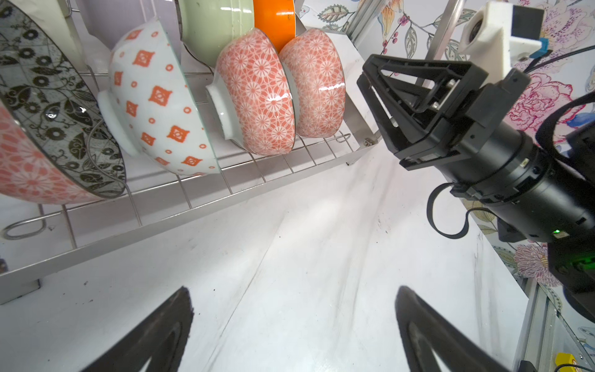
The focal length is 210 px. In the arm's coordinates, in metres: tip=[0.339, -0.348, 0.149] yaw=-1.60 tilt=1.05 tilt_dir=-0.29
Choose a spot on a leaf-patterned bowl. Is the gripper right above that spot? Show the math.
Leaf-patterned bowl: pixel (48, 172)
Where the gripper would land: (232, 306)
Error right in the picture ≈ -0.118 m
Error up in the picture ≈ 0.053 m
Picture right, in the arm's axes = (cos(yaw), sin(yaw)) = (cos(-1.60), sin(-1.60)) = (-0.029, -1.000)
Picture up, in the arm's axes = (-sin(yaw), cos(yaw)) = (1.000, -0.029)
Move = error right × picture right + error up × picture up = -0.118 × (-0.029, -1.000) + 0.053 × (1.000, -0.029) = (0.056, 0.116) m
Target = tip + move = (0.339, -0.348) + (0.056, 0.116) = (0.395, -0.232) m
Distance to move = √(0.056² + 0.116²) = 0.129 m
Lined up (within 0.02 m)? 0.129 ≥ 0.02, so no
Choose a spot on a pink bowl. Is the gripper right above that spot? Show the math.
Pink bowl: pixel (308, 55)
Where the gripper would land: (232, 306)
Error right in the picture ≈ 0.014 m
Error up in the picture ≈ 0.178 m
Picture right, in the arm's axes = (cos(yaw), sin(yaw)) = (cos(-1.60), sin(-1.60)) = (-0.029, -1.000)
Picture up, in the arm's axes = (-sin(yaw), cos(yaw)) = (1.000, -0.029)
Move = error right × picture right + error up × picture up = 0.014 × (-0.029, -1.000) + 0.178 × (1.000, -0.029) = (0.178, -0.019) m
Target = tip + move = (0.339, -0.348) + (0.178, -0.019) = (0.517, -0.367) m
Distance to move = √(0.178² + (-0.019)²) = 0.179 m
Lined up (within 0.02 m)? 0.179 ≥ 0.02, so no
